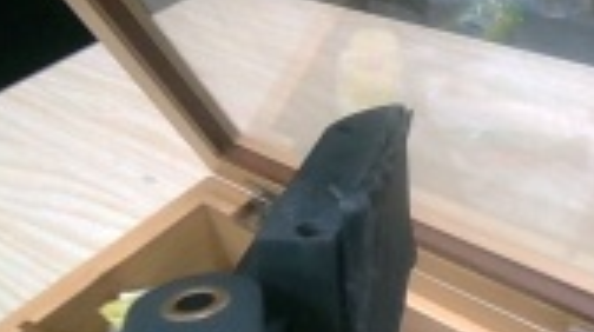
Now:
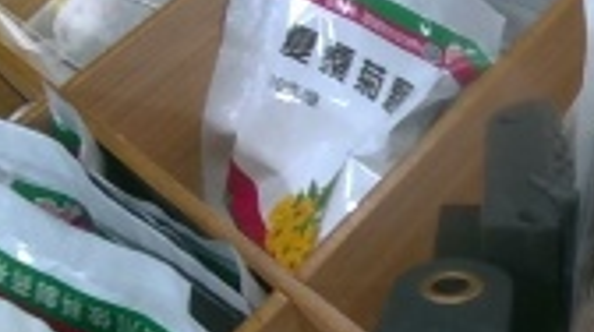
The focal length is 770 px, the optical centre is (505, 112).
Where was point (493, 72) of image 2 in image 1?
out of view
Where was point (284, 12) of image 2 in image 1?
out of view
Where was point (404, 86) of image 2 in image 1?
out of view
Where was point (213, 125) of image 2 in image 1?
out of view
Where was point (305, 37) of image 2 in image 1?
out of view
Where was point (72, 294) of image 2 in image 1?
out of view
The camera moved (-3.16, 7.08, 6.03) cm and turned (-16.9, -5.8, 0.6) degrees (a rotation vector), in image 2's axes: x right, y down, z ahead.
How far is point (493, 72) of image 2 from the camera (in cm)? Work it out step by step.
Same point in image 1: out of view, so can't triangulate
Depth by eye ~ 12.3 cm
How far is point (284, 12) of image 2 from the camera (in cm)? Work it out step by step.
Same point in image 1: out of view, so can't triangulate
Depth by eye ~ 15.6 cm
